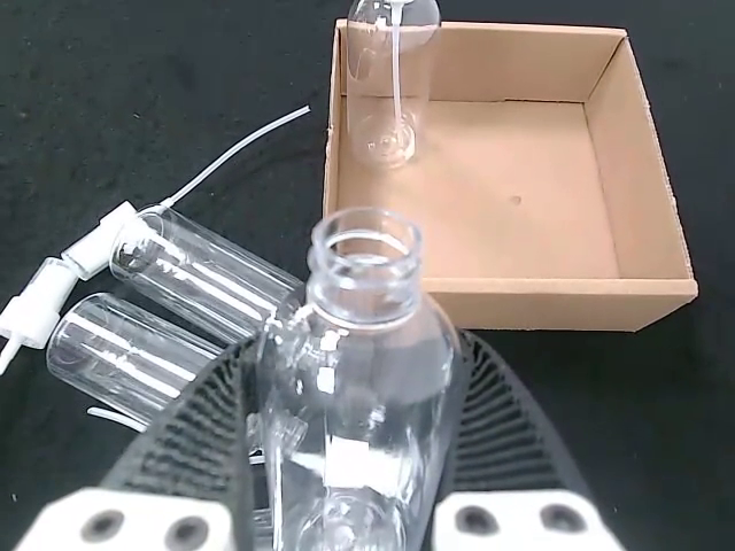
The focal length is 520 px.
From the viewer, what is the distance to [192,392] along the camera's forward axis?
105 mm

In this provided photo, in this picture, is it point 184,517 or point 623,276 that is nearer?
point 184,517

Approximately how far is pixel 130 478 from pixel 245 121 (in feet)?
0.843

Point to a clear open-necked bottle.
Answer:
[364,357]

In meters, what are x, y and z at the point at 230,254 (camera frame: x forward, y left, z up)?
(0.266, 0.066, 0.008)

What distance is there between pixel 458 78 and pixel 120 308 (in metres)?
0.234

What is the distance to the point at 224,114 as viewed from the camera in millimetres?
309

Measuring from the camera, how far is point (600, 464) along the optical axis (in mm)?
238

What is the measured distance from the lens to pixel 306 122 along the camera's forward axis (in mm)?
309

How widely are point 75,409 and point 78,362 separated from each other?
0.077 feet

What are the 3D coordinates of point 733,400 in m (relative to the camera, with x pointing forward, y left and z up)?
(0.247, -0.176, -0.061)

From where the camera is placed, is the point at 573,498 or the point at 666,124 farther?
the point at 666,124

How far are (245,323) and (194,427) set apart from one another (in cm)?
15.6

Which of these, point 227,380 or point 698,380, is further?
point 698,380

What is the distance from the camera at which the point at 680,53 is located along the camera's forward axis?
0.332 metres

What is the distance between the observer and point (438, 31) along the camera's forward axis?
271 mm

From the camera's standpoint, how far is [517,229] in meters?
0.297

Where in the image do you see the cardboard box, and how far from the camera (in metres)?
[643, 172], 0.267 metres

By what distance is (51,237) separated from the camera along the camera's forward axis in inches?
11.10
